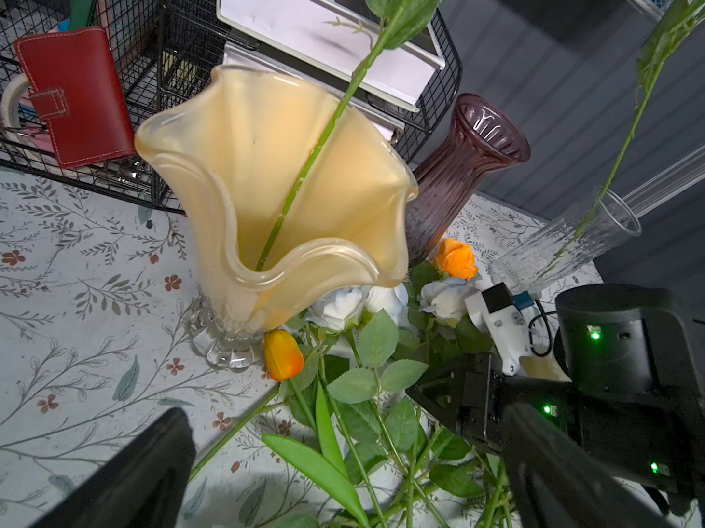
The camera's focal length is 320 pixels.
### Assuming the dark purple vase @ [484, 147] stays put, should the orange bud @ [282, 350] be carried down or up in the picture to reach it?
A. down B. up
B. up

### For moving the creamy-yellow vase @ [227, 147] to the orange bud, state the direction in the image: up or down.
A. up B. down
B. down

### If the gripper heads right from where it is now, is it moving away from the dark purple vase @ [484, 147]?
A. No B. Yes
A. No

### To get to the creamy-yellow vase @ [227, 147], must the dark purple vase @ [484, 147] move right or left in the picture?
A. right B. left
B. left

